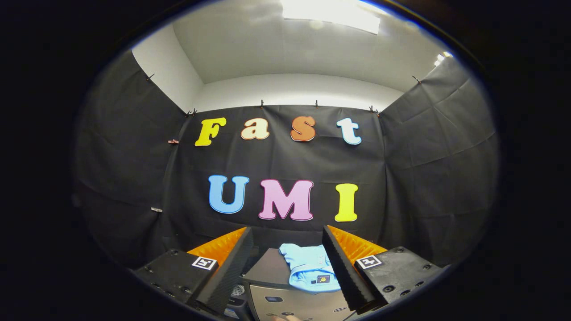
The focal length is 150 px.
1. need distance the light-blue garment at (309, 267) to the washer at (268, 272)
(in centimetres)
12.6
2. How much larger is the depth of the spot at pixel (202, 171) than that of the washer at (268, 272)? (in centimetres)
69.3
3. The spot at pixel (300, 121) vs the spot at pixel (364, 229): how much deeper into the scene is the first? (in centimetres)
33.2
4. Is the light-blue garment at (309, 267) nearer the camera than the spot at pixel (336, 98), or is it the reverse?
light-blue garment at (309, 267)
